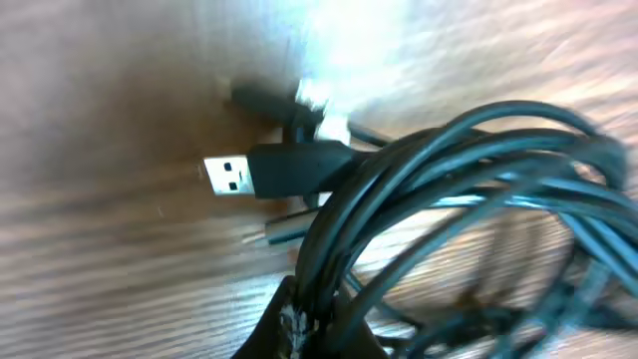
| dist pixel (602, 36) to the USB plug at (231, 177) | 5.9 inches |
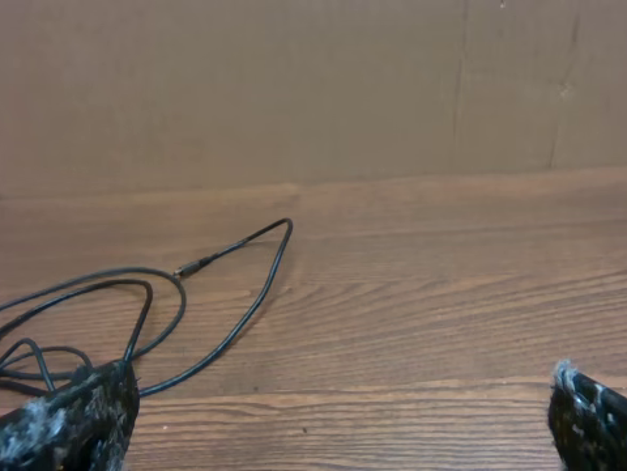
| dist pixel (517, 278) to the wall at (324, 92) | 13.4 inches |
